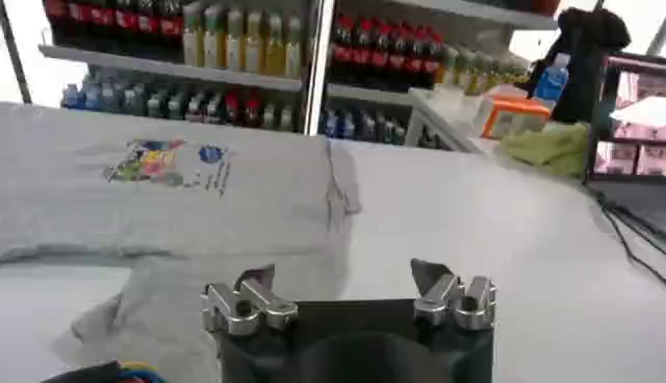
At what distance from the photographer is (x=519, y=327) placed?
32.0 centimetres

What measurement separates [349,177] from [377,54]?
95.0cm

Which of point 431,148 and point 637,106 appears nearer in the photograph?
point 637,106

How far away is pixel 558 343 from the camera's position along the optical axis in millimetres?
309

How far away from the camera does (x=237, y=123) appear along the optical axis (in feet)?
4.463

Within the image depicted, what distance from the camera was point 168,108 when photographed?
1.329m

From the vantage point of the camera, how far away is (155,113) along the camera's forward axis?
4.316ft

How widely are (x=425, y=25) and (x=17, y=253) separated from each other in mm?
1675

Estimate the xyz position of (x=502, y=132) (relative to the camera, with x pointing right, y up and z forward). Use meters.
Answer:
(0.402, 0.159, 0.835)

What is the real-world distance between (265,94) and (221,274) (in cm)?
130.8

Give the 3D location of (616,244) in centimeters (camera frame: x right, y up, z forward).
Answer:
(40.0, -6.6, 48.7)

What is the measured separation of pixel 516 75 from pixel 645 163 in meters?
0.887

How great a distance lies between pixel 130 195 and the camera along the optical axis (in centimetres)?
39.5

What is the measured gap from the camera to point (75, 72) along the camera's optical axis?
1.485m

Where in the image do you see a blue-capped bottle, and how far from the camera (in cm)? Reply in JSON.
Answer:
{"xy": [554, 79], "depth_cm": 90.3}

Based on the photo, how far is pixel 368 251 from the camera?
0.382 m

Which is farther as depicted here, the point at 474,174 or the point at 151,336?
the point at 474,174

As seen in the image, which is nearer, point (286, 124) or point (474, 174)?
point (474, 174)
